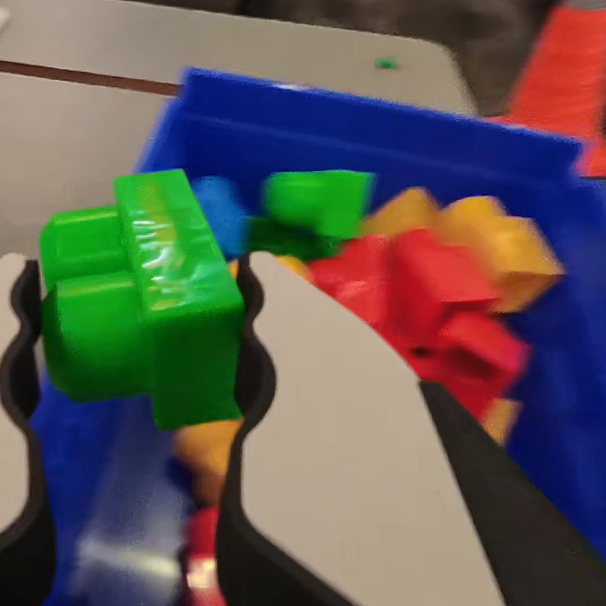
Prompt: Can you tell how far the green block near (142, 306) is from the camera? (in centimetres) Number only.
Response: 11.8

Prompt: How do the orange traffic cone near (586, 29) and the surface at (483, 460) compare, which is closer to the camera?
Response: surface at (483, 460)

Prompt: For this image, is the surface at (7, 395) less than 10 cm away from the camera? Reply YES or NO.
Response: YES

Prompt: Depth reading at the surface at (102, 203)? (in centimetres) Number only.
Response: 40.3

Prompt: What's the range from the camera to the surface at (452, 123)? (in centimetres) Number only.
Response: 36.3

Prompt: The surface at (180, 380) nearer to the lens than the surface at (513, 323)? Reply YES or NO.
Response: YES

